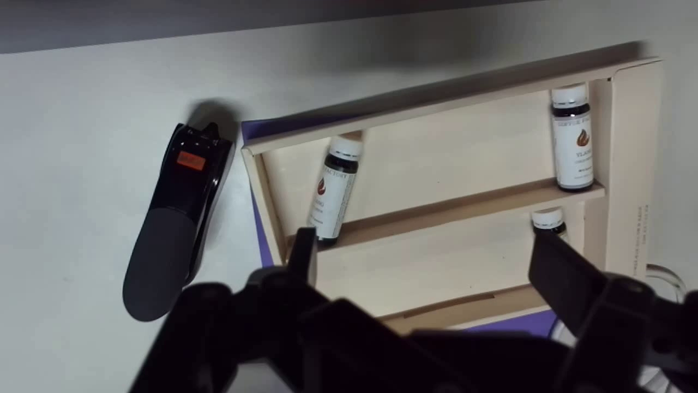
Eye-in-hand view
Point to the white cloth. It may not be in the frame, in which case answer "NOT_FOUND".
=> NOT_FOUND
From the camera, how far is the spot at pixel (x=455, y=35) in mm? Leave out the unit.
=> 274
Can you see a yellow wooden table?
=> No.
At what distance from the camera does the light-wood tray @ (x=452, y=158) appear in mm? Leave out the unit. It may not be in the frame, in which case answer "NOT_FOUND".
=> 302
